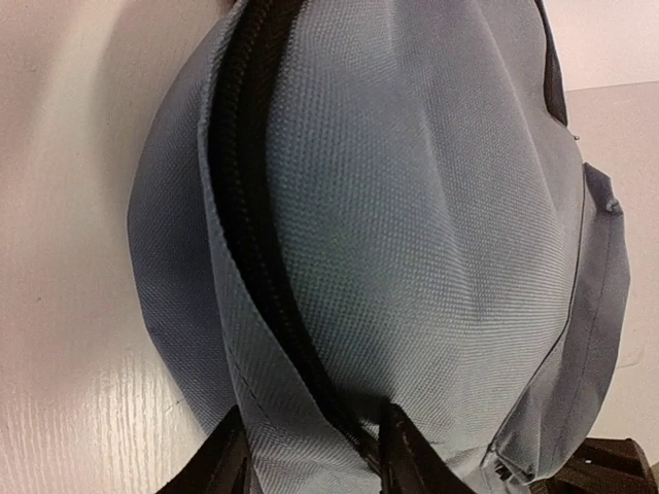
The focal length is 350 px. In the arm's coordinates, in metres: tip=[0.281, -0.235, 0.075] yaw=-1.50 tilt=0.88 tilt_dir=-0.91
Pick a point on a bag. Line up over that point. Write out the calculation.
Bag: at (376, 236)
Spot straight below the gripper: (321, 417)
Error right in the image ≈ 0.005 m
Error up in the image ≈ 0.053 m
Image right, in the arm's axes = (cos(yaw), sin(yaw)) = (cos(-1.50), sin(-1.50)) = (0.071, -0.997)
Image up, in the arm's axes = (-sin(yaw), cos(yaw)) = (0.997, 0.071)
Move = error right * image right + error up * image up = 0.005 * (0.071, -0.997) + 0.053 * (0.997, 0.071) = (0.053, -0.001) m
Goal = tip + move = (0.281, -0.235) + (0.053, -0.001) = (0.334, -0.236) m
Length of the move = sqrt(0.053^2 + (-0.001)^2) = 0.053 m
Lined up before moving (within 0.02 m)? 0.053 >= 0.02, so no
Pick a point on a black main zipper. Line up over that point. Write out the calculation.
Black main zipper: at (250, 64)
Spot straight below the gripper: (321, 417)
Error right in the image ≈ -0.028 m
Error up in the image ≈ 0.090 m
Image right, in the arm's axes = (cos(yaw), sin(yaw)) = (cos(-1.50), sin(-1.50)) = (0.071, -0.997)
Image up, in the arm's axes = (-sin(yaw), cos(yaw)) = (0.997, 0.071)
Move = error right * image right + error up * image up = -0.028 * (0.071, -0.997) + 0.090 * (0.997, 0.071) = (0.088, 0.034) m
Goal = tip + move = (0.281, -0.235) + (0.088, 0.034) = (0.369, -0.201) m
Length of the move = sqrt(0.088^2 + 0.034^2) = 0.094 m
Lined up before moving (within 0.02 m)? 0.094 >= 0.02, so no
